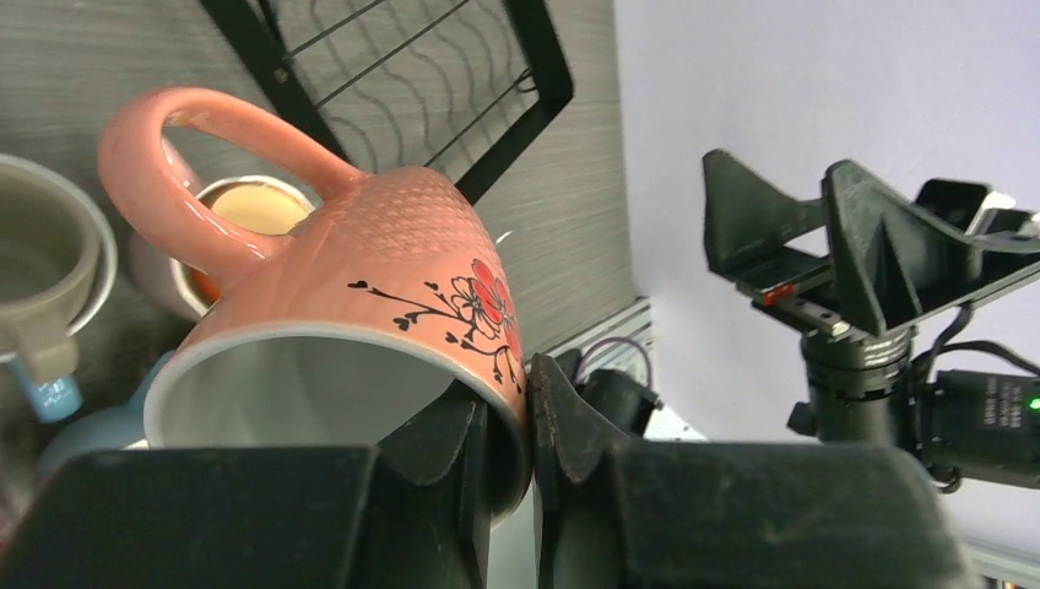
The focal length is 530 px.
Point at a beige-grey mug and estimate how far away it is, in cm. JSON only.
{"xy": [48, 215], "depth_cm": 22.0}
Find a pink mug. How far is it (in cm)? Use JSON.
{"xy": [362, 313], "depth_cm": 10.0}
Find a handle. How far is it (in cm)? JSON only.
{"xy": [204, 239], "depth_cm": 10.8}
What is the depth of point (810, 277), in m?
0.314
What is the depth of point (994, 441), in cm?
28.3
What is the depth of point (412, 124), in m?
0.464
